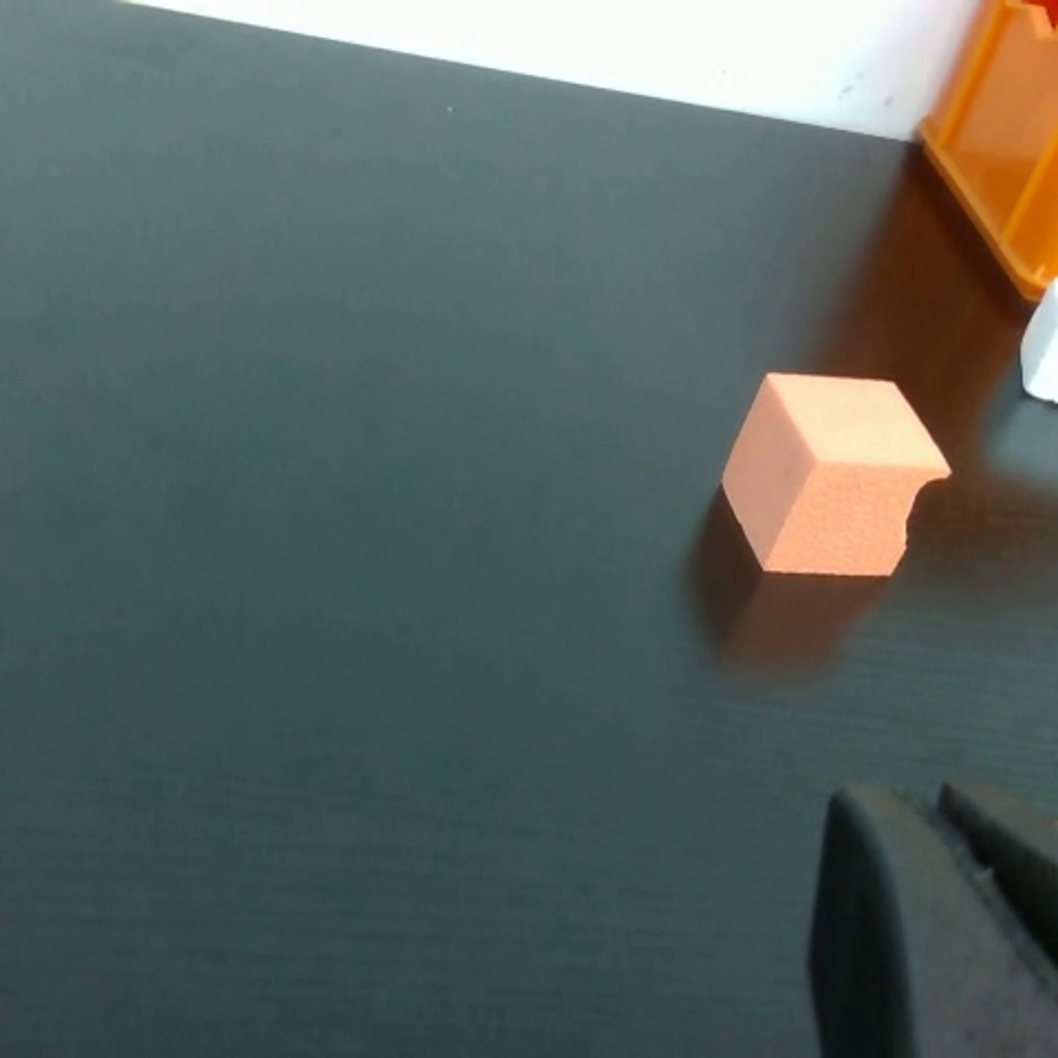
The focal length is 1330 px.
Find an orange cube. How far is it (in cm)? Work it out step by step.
Position in the image: (834, 457)
Opposite edges: (726, 470), (929, 480)
Size in the image = √((929 - 726)² + (480 - 470)²) = 203 px
Actual size ≈ 5.2 cm
Distance = focal length × actual size / size in the image = 1330 × 5.2 / 203 = 34.1 cm
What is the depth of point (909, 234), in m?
0.508
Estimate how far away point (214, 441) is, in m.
0.338
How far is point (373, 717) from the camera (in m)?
0.278
